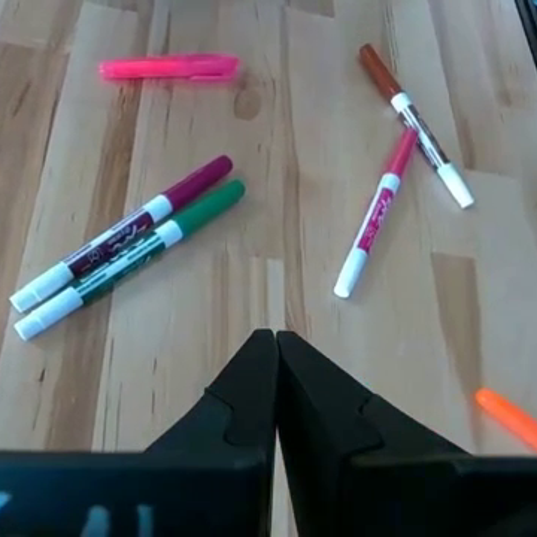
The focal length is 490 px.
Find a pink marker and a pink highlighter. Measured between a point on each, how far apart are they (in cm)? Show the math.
Pink marker: pixel (388, 187), depth ≈ 29.2 cm
Pink highlighter: pixel (209, 67), depth ≈ 29.9 cm
Offset across the image ≈ 13.2 cm
Depth offset = 29.9 − 29.2 = 0.7 cm
Distance = √(offset across the image² + depth offset²) = √(13.2² + 0.7²) = 13.2 cm
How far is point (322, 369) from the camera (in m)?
0.084
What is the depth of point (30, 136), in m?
0.258
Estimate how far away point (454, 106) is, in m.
0.353
